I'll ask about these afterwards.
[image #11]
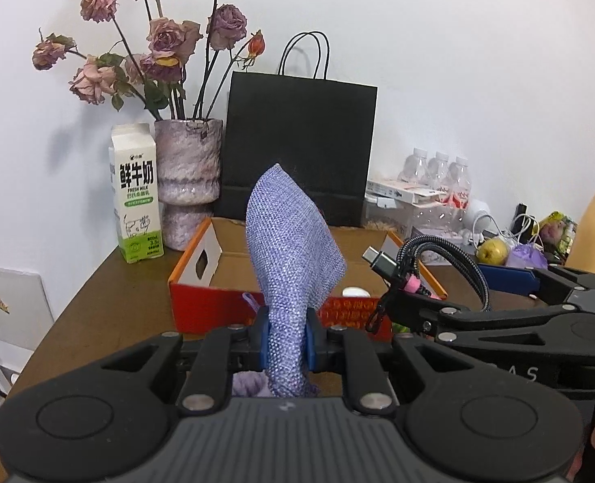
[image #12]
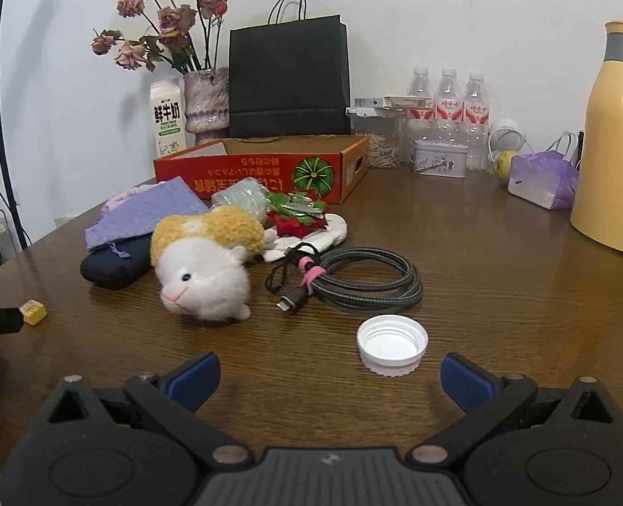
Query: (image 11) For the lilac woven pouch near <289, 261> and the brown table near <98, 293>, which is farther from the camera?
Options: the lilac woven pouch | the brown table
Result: the brown table
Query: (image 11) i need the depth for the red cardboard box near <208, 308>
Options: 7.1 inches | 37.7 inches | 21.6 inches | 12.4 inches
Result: 12.4 inches
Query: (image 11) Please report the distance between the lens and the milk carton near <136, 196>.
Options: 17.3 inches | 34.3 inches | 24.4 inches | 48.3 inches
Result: 17.3 inches
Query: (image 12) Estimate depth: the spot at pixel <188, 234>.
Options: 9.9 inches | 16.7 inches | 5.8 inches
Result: 9.9 inches
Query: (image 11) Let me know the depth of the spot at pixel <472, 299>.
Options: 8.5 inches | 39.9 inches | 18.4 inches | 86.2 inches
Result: 18.4 inches
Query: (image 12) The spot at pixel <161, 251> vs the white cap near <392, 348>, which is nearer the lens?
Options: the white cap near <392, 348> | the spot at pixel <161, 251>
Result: the white cap near <392, 348>
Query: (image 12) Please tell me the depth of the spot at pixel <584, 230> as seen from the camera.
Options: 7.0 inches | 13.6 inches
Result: 13.6 inches
